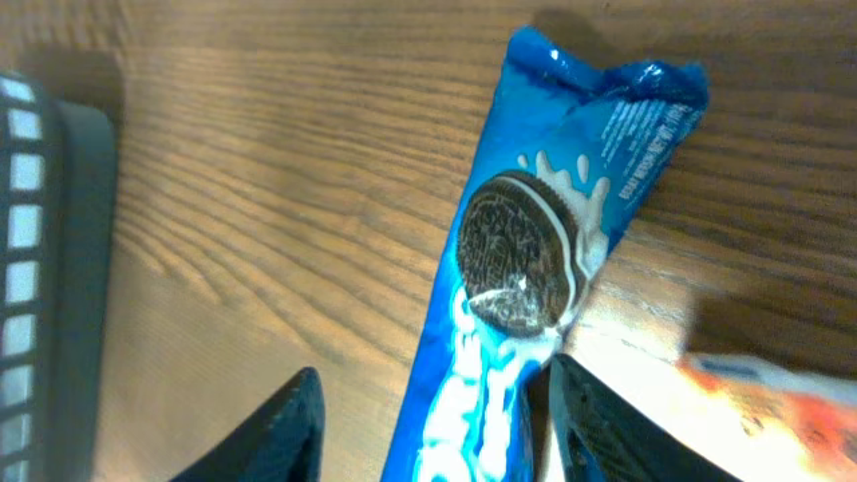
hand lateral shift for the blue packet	Right by 4.3 cm.
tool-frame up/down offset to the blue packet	Up by 5.1 cm.
